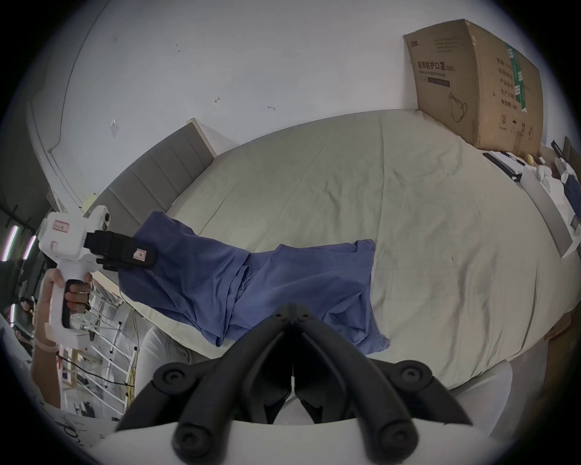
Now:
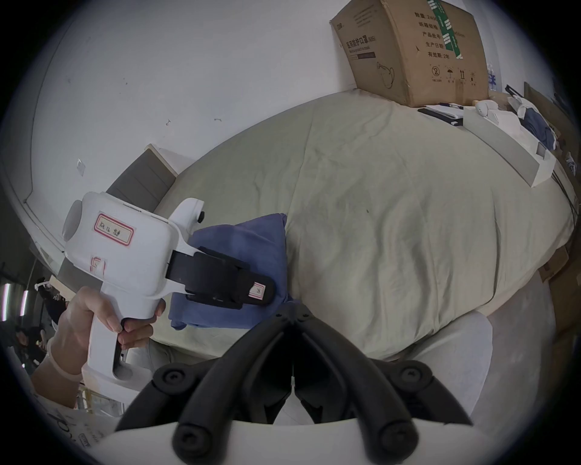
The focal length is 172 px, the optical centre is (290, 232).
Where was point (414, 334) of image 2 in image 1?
[470, 375]
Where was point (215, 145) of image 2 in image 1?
[263, 134]
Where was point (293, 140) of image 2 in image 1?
[366, 152]
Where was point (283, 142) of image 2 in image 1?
[354, 151]
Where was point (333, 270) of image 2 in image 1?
[423, 314]
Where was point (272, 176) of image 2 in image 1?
[349, 189]
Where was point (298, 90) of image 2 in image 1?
[361, 97]
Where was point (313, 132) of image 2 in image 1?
[386, 149]
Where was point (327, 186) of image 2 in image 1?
[415, 220]
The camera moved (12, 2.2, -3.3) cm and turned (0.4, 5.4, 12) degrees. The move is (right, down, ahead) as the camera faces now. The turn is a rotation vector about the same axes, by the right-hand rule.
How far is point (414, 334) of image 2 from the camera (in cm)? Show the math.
Match in image 1: (470, 375)
Lens distortion: too large to triangulate
Estimated depth: about 12.9 cm
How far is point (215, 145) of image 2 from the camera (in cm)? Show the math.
Match in image 1: (263, 134)
Lens distortion: too large to triangulate
Estimated depth: about 107.1 cm
